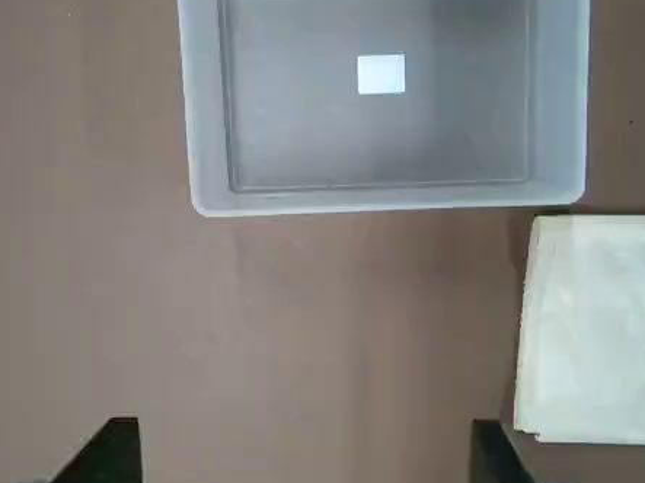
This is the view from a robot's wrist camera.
Give the distance from the end effector fingertips to the box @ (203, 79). Use centimeters. Just the number. -> 40.2
